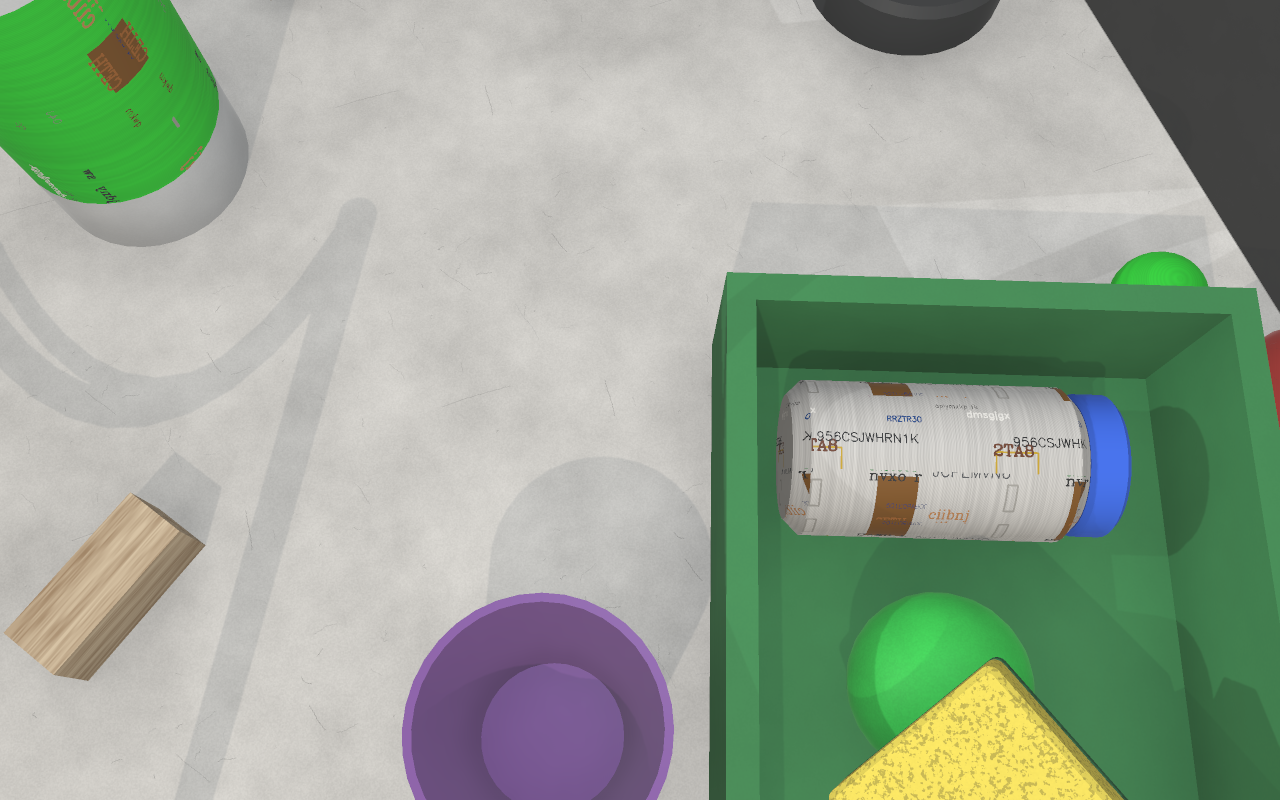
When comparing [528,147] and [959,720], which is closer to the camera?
[959,720]

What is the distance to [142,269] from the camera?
49.5 centimetres

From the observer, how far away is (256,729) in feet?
1.42

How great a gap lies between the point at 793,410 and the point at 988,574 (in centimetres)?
11.4

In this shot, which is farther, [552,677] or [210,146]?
[210,146]

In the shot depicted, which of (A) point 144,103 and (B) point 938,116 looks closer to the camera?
(A) point 144,103

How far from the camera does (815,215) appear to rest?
50.8 cm

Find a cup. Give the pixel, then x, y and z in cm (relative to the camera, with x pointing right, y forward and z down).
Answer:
[538,707], at (-4.0, 43.3, 12.1)

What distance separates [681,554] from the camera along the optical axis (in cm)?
45.7

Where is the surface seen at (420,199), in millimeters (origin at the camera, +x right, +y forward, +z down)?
(-101, 508, -92)

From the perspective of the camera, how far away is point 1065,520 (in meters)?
0.41

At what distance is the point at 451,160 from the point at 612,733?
0.27m

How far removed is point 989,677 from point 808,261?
0.22 m

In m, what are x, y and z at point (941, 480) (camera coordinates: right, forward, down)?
(0.111, 0.407, 0.030)

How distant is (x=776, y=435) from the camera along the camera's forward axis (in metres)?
0.47

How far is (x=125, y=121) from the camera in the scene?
16.59 inches

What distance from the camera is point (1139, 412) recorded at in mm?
477

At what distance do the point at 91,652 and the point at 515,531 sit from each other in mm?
169
